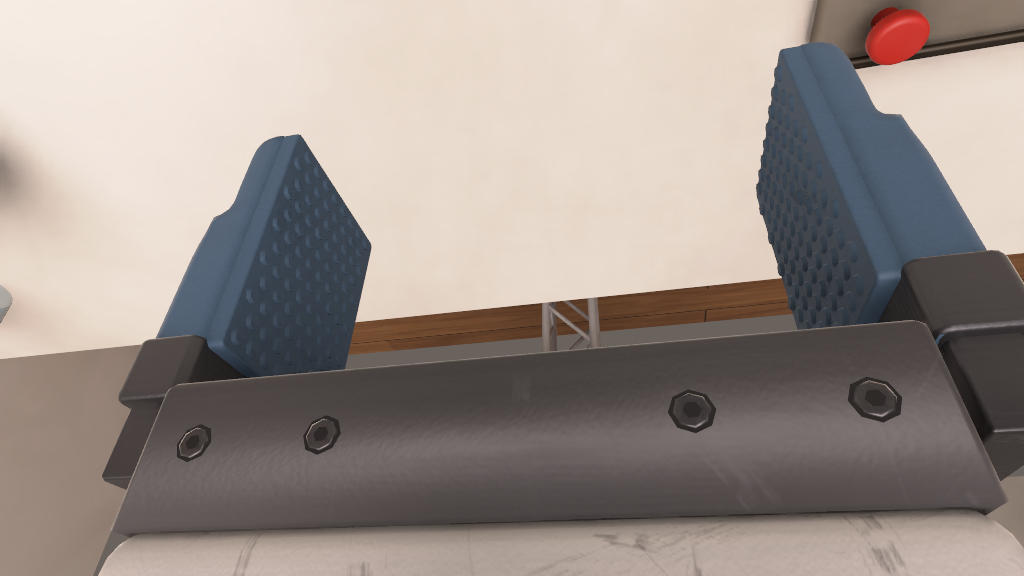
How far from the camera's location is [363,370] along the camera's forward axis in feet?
0.24

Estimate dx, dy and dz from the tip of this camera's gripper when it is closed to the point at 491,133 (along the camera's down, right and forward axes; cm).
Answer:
(-9.3, -2.2, 32.3)

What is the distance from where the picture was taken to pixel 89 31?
1.280 feet

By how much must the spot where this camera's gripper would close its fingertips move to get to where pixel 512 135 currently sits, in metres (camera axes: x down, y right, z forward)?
(-0.092, -0.005, 0.324)

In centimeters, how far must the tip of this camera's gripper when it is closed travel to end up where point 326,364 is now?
6.3

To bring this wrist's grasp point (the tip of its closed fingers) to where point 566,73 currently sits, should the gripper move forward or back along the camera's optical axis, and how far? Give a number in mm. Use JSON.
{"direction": "forward", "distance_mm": 278}

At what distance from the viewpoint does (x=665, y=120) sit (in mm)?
437

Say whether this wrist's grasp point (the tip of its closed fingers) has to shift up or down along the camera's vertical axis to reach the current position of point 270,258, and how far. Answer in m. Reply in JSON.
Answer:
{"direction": "down", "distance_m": 0.022}

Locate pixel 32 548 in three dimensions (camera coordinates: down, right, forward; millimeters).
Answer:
(745, -1371, 1655)

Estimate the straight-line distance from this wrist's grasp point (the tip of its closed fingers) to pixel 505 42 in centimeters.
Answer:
29.5

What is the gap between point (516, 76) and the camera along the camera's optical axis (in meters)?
0.41

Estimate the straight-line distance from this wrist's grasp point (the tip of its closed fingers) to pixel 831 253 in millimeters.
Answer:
63

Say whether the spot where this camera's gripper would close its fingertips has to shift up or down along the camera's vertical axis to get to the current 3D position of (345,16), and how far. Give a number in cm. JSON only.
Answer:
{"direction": "up", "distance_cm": 14.9}

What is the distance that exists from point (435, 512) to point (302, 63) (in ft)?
1.35

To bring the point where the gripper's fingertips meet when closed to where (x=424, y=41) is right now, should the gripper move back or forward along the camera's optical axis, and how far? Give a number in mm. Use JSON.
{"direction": "forward", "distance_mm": 261}

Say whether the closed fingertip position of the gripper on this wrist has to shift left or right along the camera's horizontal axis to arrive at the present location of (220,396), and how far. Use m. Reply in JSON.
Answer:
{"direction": "left", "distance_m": 0.044}

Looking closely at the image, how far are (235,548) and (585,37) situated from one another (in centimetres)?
38.4

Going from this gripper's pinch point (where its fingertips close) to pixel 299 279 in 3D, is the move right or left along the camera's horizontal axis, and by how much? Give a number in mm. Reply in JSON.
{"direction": "left", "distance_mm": 48}

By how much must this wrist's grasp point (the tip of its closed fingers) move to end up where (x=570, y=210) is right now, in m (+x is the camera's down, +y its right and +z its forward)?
(-0.042, 0.047, 0.390)

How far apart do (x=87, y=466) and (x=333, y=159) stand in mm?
1945
